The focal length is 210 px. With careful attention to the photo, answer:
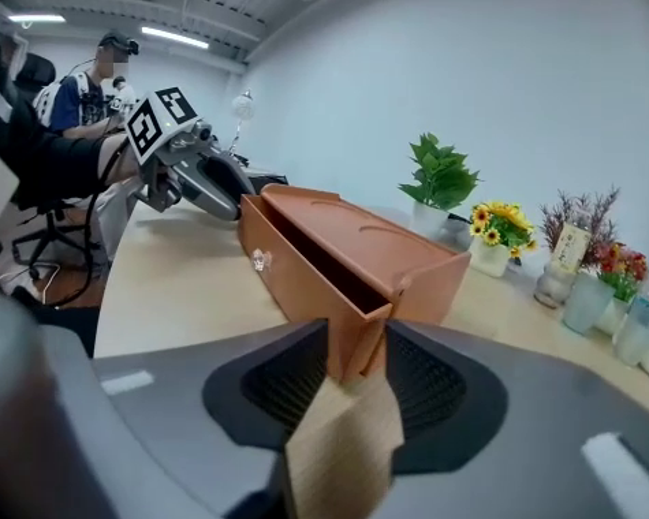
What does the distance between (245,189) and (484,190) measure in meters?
0.93

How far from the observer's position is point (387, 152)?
1.10 meters

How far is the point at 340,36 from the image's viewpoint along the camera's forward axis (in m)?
1.18

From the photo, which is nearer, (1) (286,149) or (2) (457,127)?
(2) (457,127)

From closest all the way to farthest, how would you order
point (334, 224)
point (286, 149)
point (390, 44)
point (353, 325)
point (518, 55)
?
1. point (353, 325)
2. point (334, 224)
3. point (518, 55)
4. point (390, 44)
5. point (286, 149)

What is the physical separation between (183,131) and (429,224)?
0.54 m

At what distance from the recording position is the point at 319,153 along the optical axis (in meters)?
1.62

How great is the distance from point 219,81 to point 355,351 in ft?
18.70

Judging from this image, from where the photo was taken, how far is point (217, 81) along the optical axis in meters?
3.41

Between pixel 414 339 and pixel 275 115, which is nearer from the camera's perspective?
pixel 414 339

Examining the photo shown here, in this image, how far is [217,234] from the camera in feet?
0.98

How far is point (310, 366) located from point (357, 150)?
1449 mm

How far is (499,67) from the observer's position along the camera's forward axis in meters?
0.47

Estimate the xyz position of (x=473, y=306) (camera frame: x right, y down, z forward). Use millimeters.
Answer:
(213, 78, 256)

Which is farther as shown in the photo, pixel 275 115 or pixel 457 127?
pixel 275 115

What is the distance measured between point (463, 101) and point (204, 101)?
5.23 metres

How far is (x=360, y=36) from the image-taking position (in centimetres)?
103.7

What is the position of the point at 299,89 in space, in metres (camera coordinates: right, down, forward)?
(-0.332, -1.763, 1.740)

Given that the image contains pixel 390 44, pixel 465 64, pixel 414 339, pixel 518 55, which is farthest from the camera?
pixel 390 44

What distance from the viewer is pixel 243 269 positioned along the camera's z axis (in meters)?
0.24

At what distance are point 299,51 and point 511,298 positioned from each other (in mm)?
2927

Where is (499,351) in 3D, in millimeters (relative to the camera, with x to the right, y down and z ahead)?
(65, 39, 61)

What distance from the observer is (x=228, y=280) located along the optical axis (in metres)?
0.21
